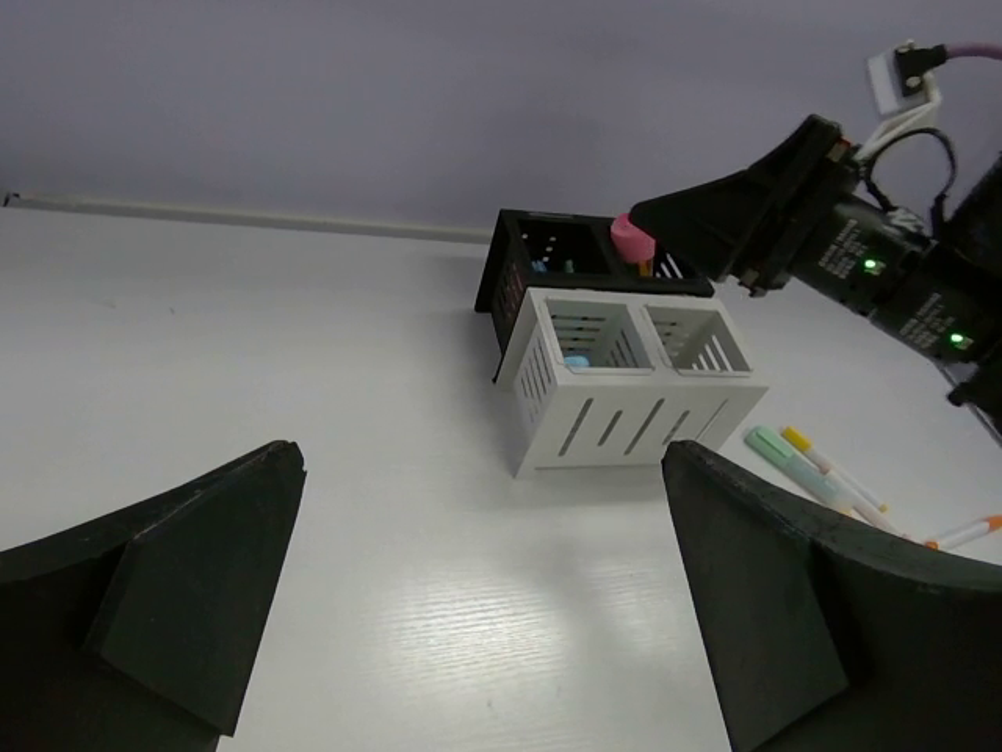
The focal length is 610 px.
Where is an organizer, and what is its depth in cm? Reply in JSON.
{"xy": [669, 376], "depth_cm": 47.4}
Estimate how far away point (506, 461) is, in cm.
54.6
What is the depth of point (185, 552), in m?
0.097
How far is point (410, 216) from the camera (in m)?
0.751
